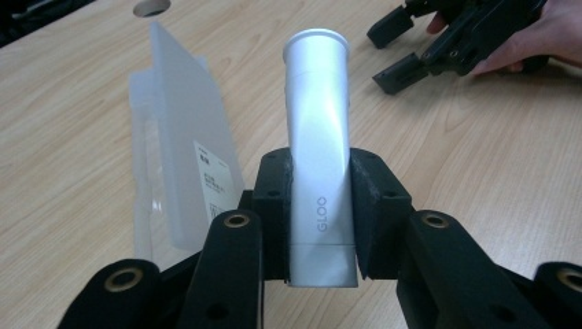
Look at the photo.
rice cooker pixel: rice cooker not found
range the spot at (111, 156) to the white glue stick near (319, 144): 21.6 centimeters
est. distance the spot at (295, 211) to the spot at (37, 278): 20.4 centimeters
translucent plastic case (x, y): (183, 145)
